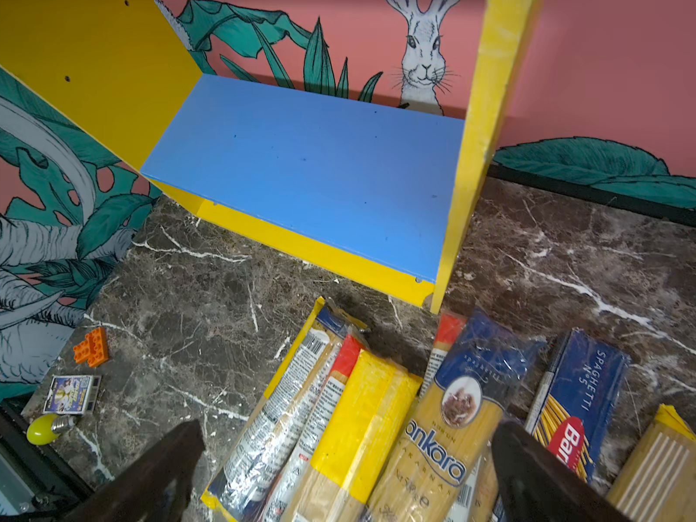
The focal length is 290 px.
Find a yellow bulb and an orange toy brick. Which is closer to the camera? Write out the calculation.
Yellow bulb: pixel (40, 433), depth ≈ 48.5 cm
Orange toy brick: pixel (95, 338), depth ≈ 55.3 cm
Depths: 48.5 < 55.3
Answer: yellow bulb
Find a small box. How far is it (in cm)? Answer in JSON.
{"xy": [71, 396], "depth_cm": 51.5}
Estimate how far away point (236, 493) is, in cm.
37.4
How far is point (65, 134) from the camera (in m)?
0.52
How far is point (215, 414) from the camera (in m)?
0.47
